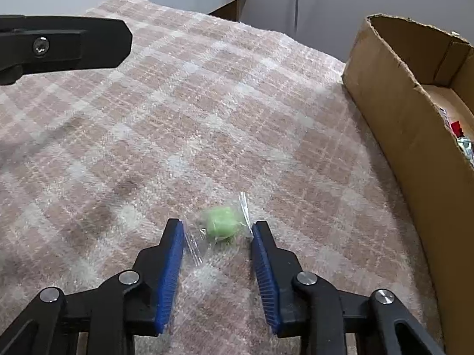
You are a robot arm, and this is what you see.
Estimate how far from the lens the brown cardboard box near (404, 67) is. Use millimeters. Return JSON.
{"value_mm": 105}
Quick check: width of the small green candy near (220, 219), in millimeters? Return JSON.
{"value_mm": 17}
